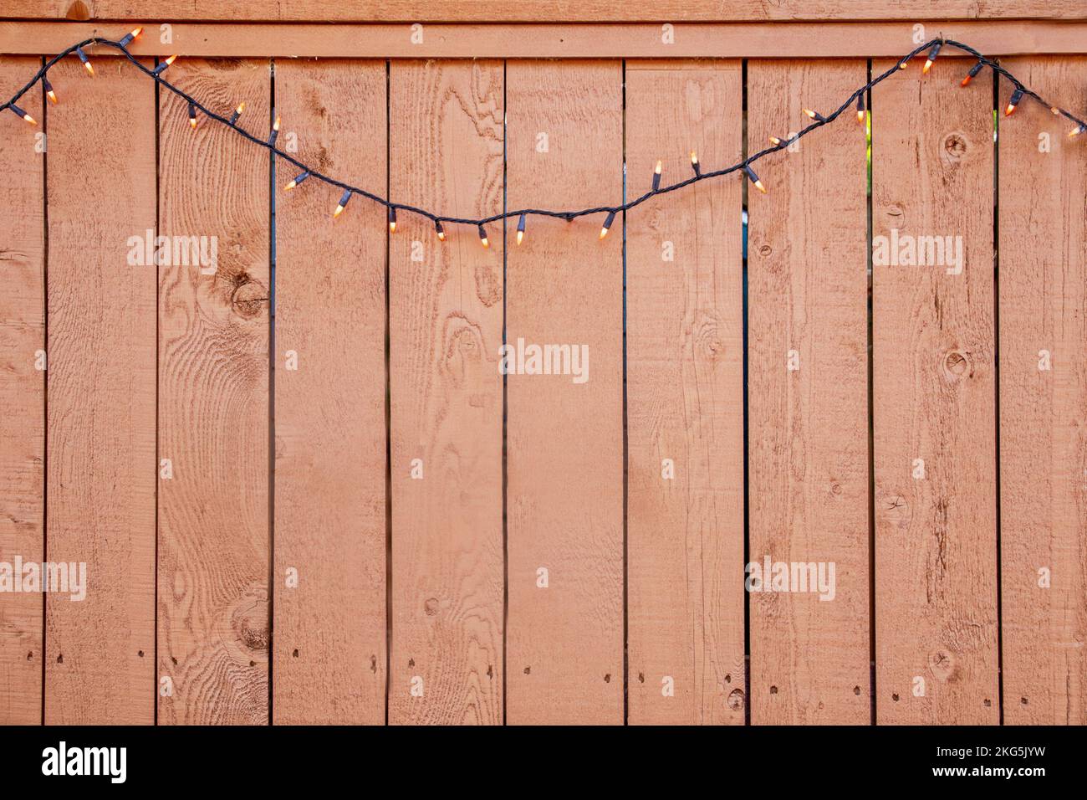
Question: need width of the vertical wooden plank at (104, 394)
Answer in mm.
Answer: 128 mm wide.

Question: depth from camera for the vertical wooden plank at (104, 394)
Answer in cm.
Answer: The vertical wooden plank at (104, 394) sits about 97.1 cm away.

